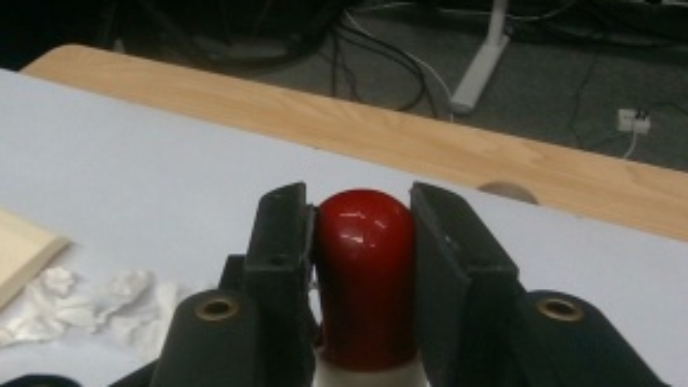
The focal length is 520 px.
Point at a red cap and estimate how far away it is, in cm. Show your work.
Position in the image: (361, 245)
Edge pixels: (360, 190), (368, 368)
Apparent size = √((368 − 360)² + (368 − 190)²) = 178 px
Physical size ≈ 3.3 cm
Depth = focal length × physical size ÷ apparent size = 520 × 3.3 ÷ 178 = 9.6 cm
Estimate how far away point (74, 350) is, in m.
0.309
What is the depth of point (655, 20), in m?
1.769
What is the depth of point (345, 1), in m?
1.933
